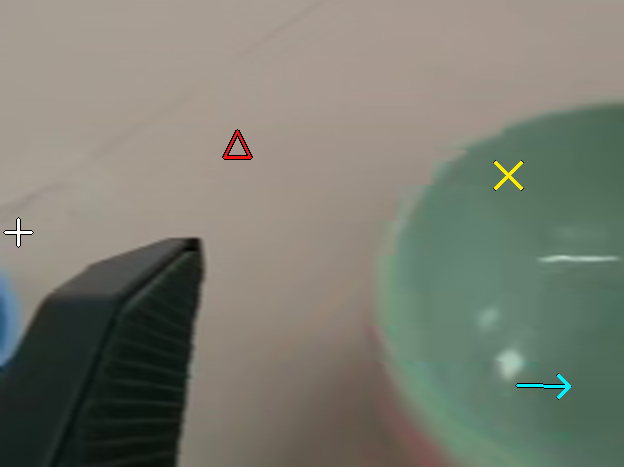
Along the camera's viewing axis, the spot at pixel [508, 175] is 266 millimetres out.
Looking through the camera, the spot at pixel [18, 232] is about 373 millimetres away.
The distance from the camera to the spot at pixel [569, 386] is 263 millimetres.
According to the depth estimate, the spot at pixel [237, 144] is 432 millimetres from the camera.
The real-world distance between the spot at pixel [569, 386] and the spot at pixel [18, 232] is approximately 234 millimetres.
